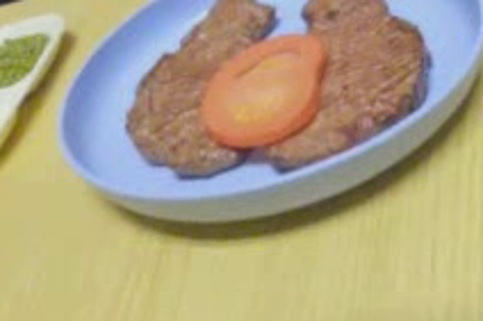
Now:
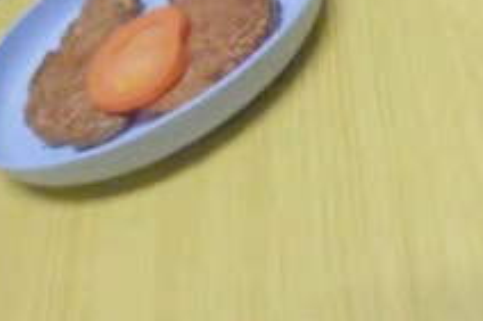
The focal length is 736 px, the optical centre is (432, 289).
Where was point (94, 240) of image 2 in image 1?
[180, 284]
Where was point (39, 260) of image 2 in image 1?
[115, 292]
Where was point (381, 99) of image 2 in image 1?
out of view
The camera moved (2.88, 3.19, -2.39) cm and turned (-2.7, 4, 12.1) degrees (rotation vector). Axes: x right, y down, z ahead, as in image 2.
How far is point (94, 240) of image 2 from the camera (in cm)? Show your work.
Match in image 1: (180, 284)
Lens distortion: too large to triangulate
Depth ≈ 29.2 cm
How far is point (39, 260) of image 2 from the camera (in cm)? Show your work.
Match in image 1: (115, 292)
Lens distortion: too large to triangulate
Depth ≈ 29.2 cm
